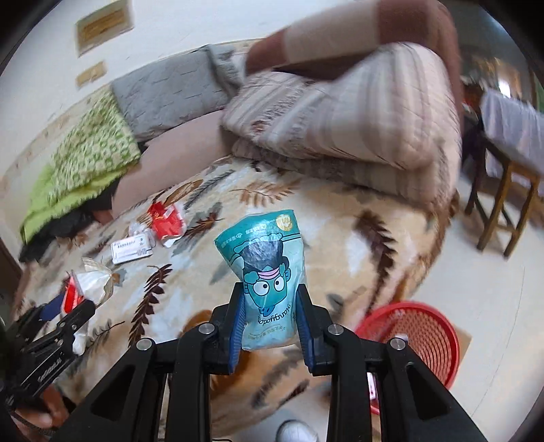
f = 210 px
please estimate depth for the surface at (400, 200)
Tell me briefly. 14in, roughly.
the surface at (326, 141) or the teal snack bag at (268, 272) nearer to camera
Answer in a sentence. That would be the teal snack bag at (268, 272).
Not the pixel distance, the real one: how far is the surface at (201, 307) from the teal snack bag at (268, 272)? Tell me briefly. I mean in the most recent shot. Close to 8in.
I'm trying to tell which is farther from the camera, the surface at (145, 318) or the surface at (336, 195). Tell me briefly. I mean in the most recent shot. The surface at (336, 195), I'd say.
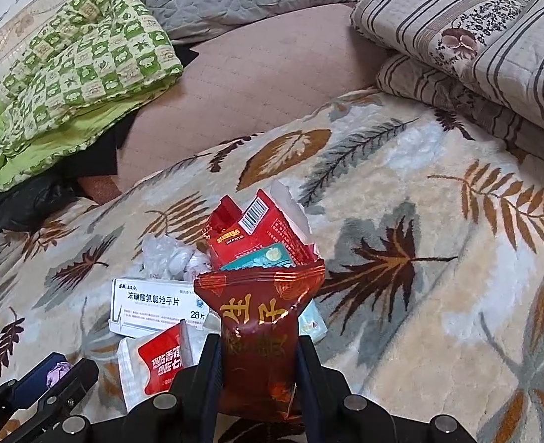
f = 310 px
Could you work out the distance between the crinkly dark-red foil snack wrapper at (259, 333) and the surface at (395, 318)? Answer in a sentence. It comes to 5in.
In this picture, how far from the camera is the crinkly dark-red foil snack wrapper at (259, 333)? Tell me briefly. Estimated at 4in.
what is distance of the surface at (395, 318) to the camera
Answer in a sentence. That's 8in.
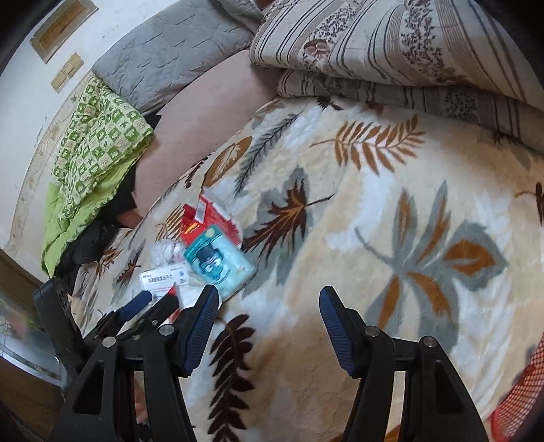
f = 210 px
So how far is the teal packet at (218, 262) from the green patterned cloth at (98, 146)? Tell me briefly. 22in
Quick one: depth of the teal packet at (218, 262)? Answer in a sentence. The depth is 9in.
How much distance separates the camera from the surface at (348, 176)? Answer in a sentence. I'd estimate 9in.
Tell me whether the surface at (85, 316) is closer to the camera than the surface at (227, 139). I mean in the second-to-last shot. Yep
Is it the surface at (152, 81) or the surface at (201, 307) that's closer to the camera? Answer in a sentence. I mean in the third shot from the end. The surface at (201, 307) is nearer the lens.
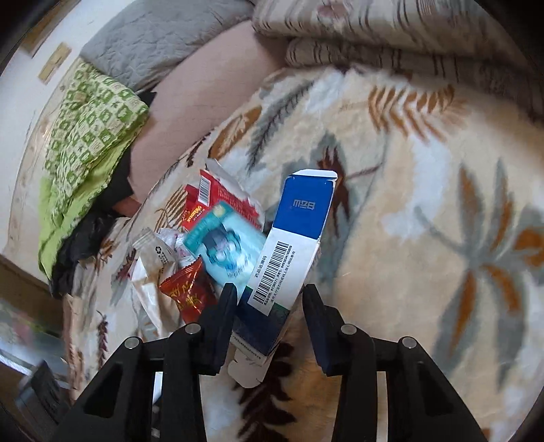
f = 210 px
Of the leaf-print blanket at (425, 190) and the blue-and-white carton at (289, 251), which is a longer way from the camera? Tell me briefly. the leaf-print blanket
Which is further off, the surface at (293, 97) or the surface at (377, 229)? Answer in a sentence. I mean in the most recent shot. The surface at (293, 97) is the more distant one.
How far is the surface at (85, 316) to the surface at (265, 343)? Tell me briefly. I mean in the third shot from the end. 11in
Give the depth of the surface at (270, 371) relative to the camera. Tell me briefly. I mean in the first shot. About 9in from the camera.
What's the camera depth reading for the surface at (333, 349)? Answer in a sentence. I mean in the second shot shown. The depth is 8in.
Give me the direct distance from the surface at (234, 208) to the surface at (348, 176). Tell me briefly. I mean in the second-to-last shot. Roughly 7in in a straight line.
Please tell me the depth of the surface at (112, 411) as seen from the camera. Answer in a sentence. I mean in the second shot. The camera is 7in from the surface at (112, 411).
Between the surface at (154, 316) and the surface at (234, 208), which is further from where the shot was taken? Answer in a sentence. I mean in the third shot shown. The surface at (234, 208), it's more distant.
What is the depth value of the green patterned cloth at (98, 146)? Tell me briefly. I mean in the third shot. Somewhere near 17in.
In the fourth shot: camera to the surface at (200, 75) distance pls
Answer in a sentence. Its depth is about 16in.
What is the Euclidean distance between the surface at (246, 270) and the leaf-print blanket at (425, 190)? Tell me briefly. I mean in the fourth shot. About 6in.
